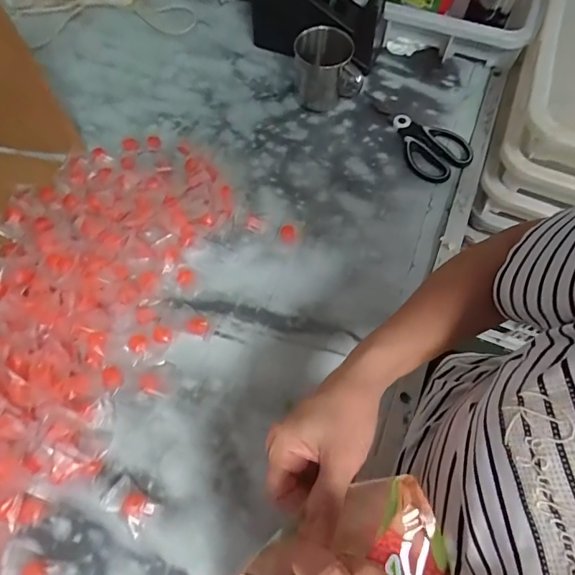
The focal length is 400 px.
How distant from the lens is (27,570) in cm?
35.9

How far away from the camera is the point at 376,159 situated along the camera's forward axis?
0.568 metres

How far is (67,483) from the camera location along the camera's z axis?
1.258ft

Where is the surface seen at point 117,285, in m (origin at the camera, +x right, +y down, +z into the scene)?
(-0.194, -0.002, 0.461)

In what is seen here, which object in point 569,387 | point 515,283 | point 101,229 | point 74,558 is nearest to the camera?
point 569,387

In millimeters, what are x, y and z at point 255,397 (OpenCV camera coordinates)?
(-34, 117, 428)

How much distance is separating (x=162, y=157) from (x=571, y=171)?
543mm

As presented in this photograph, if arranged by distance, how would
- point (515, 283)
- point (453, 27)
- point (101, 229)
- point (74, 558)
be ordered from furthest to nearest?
point (453, 27), point (101, 229), point (74, 558), point (515, 283)

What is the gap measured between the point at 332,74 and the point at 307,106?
0.183 feet

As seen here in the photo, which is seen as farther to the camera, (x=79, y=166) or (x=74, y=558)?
(x=79, y=166)

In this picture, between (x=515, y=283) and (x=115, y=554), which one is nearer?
(x=515, y=283)

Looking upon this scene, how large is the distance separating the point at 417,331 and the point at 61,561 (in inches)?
14.85

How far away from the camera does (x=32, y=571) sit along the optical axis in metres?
0.359

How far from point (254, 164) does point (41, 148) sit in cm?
30.5

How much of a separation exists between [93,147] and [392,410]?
0.528 m

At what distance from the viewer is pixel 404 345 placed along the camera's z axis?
311mm

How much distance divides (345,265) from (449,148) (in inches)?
9.48

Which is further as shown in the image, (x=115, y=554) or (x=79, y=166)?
(x=79, y=166)

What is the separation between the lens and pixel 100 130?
0.587 meters

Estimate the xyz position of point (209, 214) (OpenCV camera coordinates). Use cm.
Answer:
(-9.8, -9.2, 51.0)

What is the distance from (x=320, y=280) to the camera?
0.488 meters

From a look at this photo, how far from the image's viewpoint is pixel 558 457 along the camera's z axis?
218 millimetres

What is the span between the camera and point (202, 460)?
405mm
